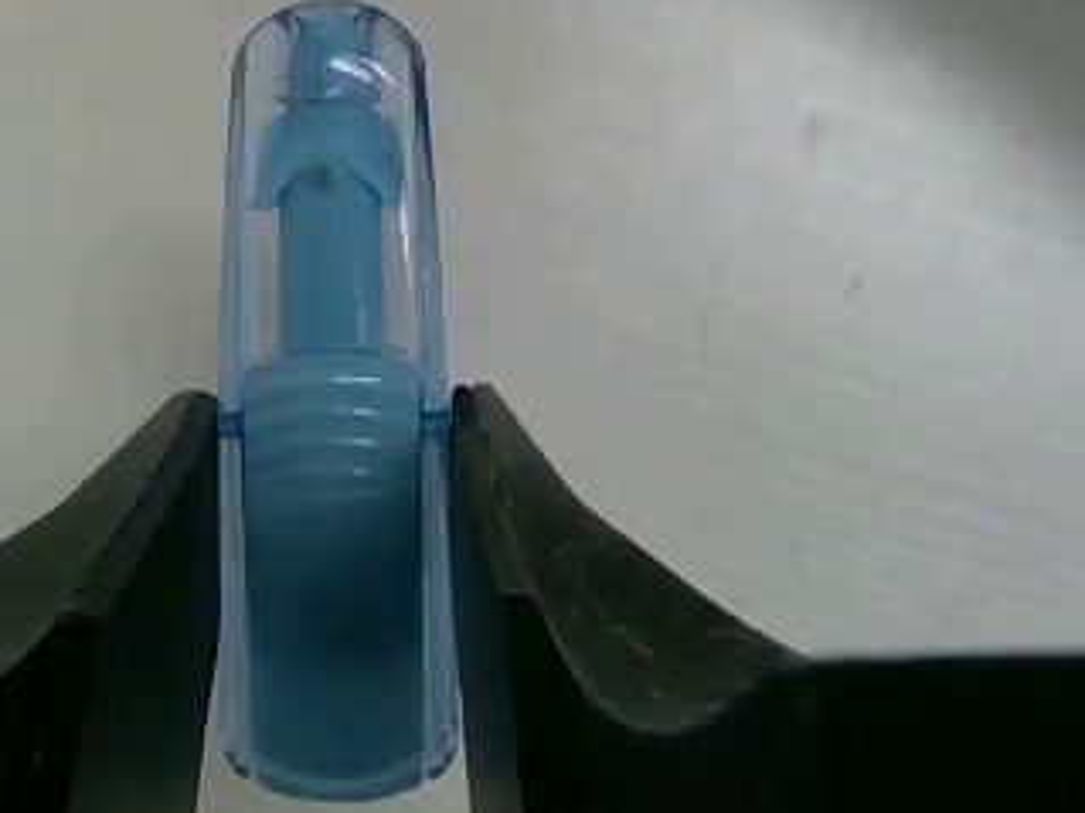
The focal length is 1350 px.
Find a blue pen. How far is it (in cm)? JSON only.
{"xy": [338, 627], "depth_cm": 13.5}
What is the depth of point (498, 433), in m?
0.125
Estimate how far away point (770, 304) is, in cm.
22.7
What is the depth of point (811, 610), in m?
0.222
